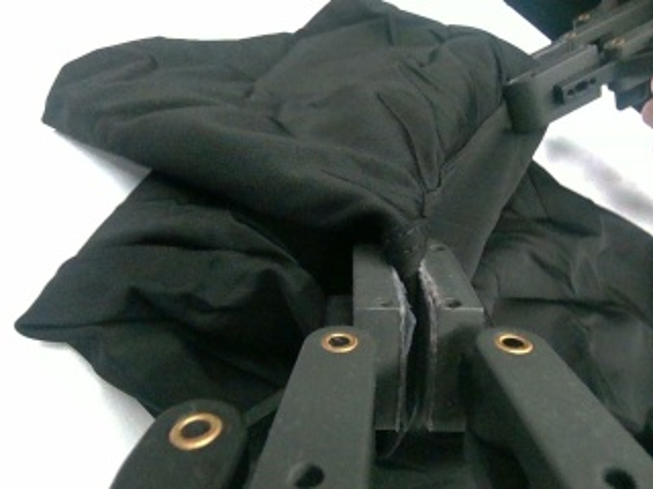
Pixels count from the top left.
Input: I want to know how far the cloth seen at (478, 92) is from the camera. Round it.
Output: ~19cm.
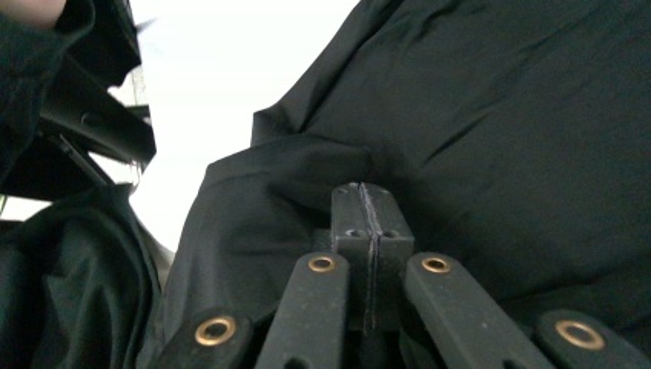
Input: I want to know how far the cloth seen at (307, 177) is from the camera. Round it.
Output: ~14cm.
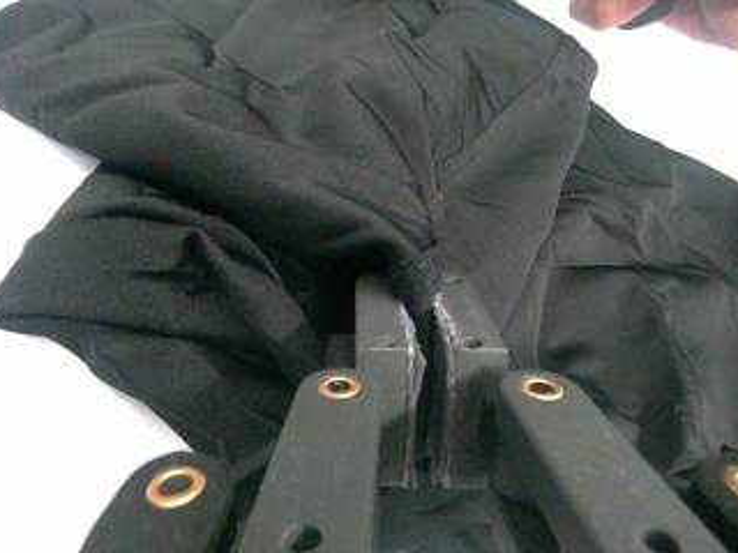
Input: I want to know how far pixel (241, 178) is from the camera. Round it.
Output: ~10cm.
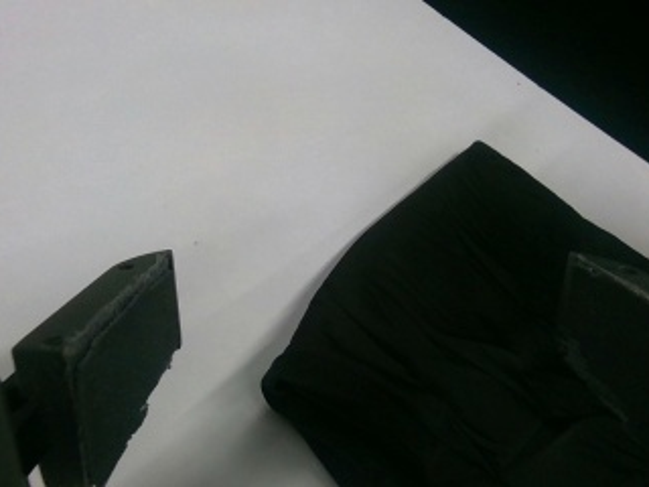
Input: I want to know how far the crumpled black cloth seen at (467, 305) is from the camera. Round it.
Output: ~19cm.
